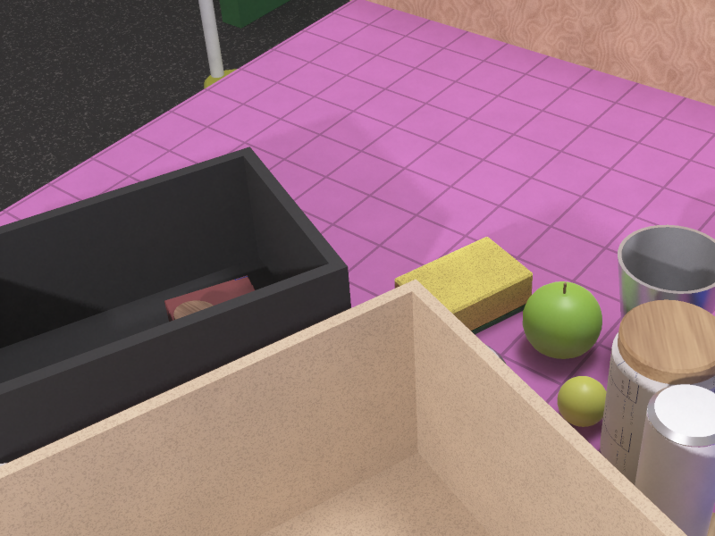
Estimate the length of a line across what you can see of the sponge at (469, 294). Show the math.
Actual size ≈ 7.5 cm
Opposite edges: (451, 253), (485, 328)
Apparent size = √((485 - 451)² + (328 - 253)²) = 82 px
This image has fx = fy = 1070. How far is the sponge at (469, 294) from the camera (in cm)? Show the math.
Depth = focal length · actual size / apparent size = 1070 · 7.5 / 82 = 97.9 cm
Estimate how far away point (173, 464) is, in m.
0.699
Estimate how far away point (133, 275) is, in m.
0.985
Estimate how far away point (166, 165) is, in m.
1.180
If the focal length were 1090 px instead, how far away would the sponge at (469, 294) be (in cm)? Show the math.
Depth = focal length · actual size / apparent size = 1090 · 7.5 / 82 = 99.7 cm
